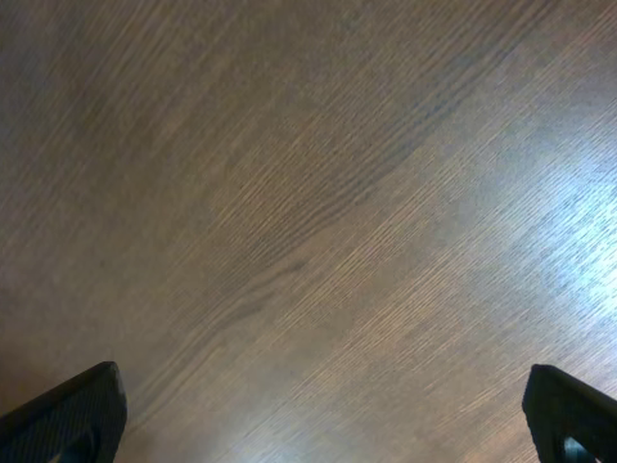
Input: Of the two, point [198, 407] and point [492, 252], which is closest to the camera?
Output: point [492, 252]
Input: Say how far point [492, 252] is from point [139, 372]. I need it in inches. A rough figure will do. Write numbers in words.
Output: twelve inches
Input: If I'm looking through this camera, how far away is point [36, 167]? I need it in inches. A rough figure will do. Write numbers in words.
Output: thirteen inches
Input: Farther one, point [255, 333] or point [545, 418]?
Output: point [255, 333]
